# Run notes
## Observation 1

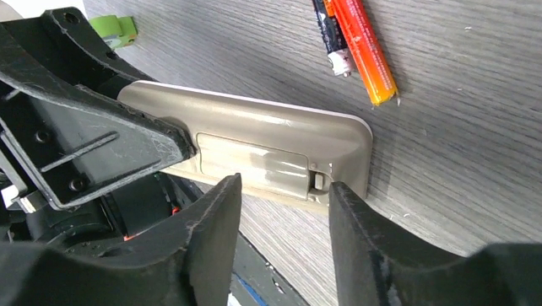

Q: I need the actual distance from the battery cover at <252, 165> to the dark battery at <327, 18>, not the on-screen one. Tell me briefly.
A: About 7.0 cm.
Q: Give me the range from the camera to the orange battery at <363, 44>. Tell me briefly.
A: Somewhere near 12.9 cm.
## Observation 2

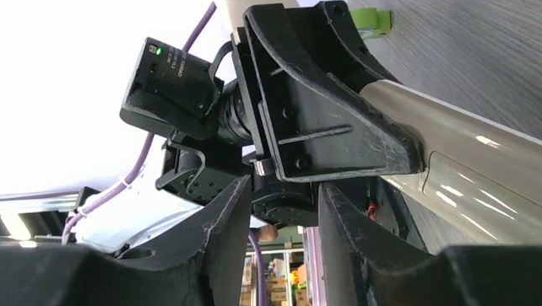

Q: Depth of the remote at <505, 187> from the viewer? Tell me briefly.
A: About 12.2 cm.
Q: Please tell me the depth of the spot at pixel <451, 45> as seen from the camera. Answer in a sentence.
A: It's about 22.8 cm away.
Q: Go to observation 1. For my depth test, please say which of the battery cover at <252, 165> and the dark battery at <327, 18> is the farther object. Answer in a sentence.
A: I'd go with the battery cover.
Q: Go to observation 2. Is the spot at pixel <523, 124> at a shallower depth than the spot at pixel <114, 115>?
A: yep
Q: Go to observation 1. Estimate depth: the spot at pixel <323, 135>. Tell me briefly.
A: Depth: 14.7 cm.
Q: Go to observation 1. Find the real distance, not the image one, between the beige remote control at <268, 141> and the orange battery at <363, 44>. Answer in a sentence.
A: It's about 5.6 cm.
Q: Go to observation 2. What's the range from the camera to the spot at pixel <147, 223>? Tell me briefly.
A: Depth: 41.5 cm.
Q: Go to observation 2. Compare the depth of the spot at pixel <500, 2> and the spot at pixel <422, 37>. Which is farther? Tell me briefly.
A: The spot at pixel <422, 37>, I'd say.
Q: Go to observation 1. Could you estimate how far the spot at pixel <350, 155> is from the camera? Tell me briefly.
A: Roughly 14.6 cm from the viewpoint.
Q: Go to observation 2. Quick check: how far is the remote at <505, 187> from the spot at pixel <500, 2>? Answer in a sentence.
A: They're about 10.8 cm apart.
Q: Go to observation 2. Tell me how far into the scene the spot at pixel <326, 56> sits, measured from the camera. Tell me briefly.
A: 22.1 cm from the camera.
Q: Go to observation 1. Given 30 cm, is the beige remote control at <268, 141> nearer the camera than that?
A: yep
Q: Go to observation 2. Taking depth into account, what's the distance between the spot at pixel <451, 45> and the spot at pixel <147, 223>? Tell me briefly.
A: 34.9 cm
